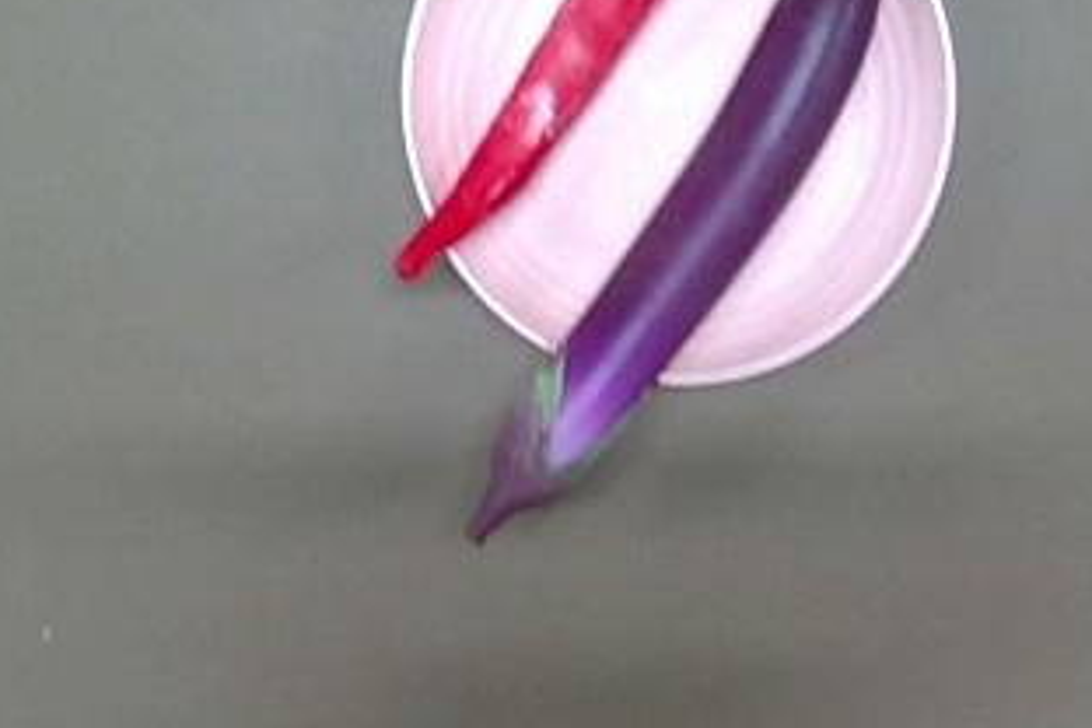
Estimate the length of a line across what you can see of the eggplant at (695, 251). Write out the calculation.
Physical span: about 3.6 cm
Endpoints: (648, 220), (733, 276)
Span in pixels = sqrt((733 - 648)^2 + (276 - 220)^2) = 102 px
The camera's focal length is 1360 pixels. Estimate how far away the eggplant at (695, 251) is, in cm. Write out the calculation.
Distance = focal length * physical span / span in pixels = 1360 * 3.6 / 102 = 48.0 cm
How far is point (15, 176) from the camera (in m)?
0.508
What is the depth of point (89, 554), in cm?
54.6
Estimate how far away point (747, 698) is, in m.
0.563
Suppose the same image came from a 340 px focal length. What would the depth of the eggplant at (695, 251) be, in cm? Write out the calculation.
Distance = focal length * physical span / span in pixels = 340 * 3.6 / 102 = 12.0 cm
